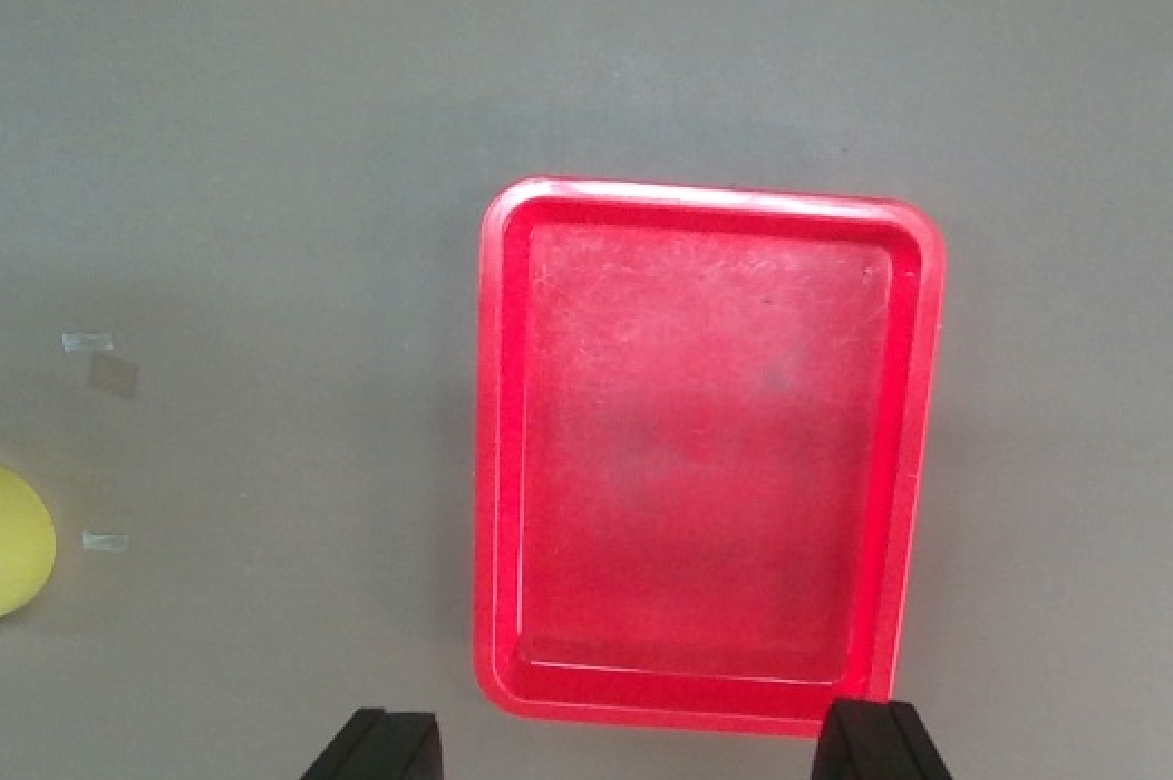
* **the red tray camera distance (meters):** 0.529
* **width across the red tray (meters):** 0.261
